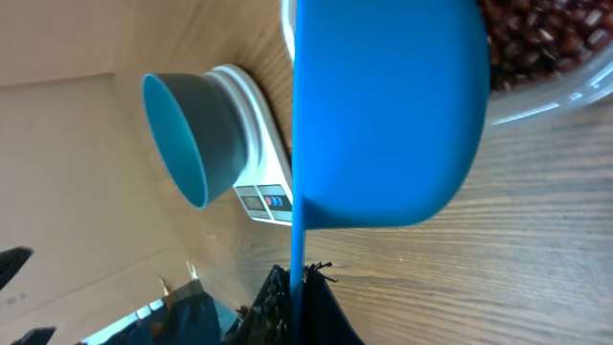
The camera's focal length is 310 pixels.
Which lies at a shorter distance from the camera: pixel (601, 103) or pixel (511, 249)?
pixel (601, 103)

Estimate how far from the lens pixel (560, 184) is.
about 17.3cm

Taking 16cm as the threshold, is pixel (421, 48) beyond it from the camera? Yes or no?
no

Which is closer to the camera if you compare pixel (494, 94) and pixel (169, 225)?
pixel (494, 94)

